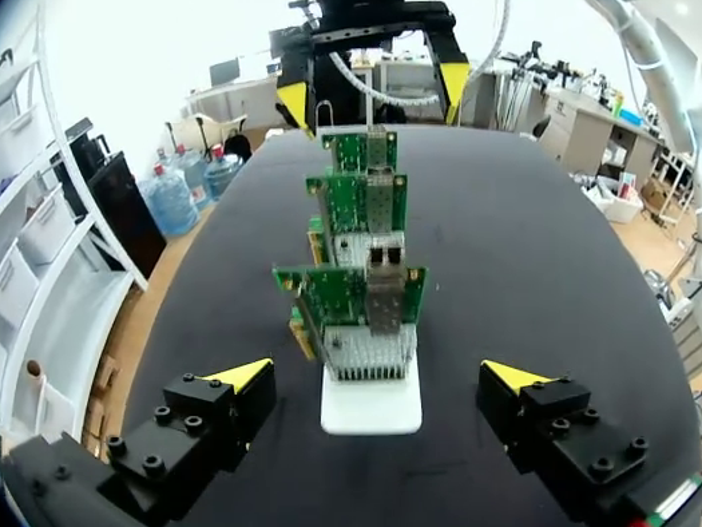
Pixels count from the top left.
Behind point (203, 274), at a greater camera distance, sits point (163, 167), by 112.9 centimeters.
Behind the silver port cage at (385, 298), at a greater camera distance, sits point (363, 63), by 174.3 centimeters.
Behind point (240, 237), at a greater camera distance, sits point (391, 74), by 191.6 centimeters.
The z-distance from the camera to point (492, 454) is 16.4 centimeters.
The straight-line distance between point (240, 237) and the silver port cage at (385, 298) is 31.6 centimeters.
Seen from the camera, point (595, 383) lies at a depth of 18.0 centimeters.
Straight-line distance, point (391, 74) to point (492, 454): 293.0 centimeters.
